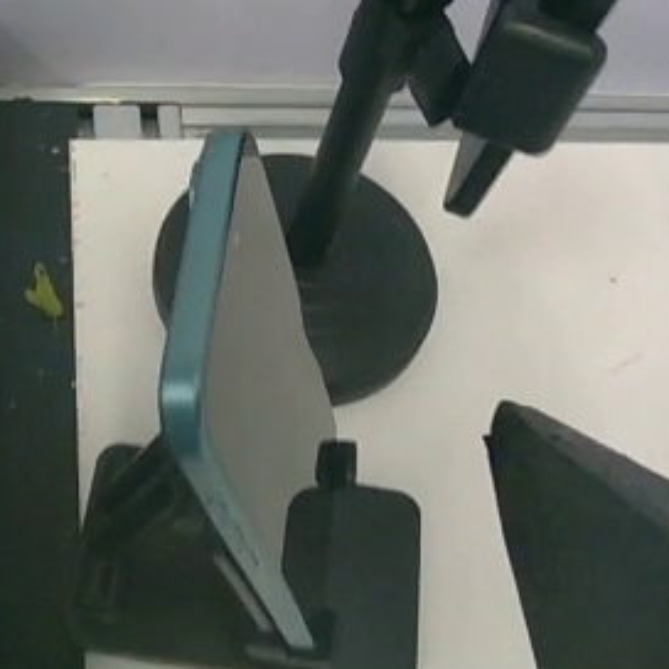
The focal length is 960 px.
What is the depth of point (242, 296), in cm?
18.5
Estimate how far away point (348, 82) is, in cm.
28.0
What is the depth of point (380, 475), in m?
0.350
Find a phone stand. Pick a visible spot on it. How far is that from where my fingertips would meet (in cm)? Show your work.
Where the fingertips would meet: at (207, 436), depth ≈ 14.9 cm
Phone stand: at (161, 593), depth ≈ 30.4 cm
Ahead = object depth − fingertip depth = 30.4 − 14.9 = 15.5 cm
Right of the fingertips ≈ -1.6 cm
Down from the fingertips ≈ 6.8 cm
Straight-line distance = √(ahead² + right² + down²) = √(15.5² + (-1.6)² + 6.8²) = 17.0 cm
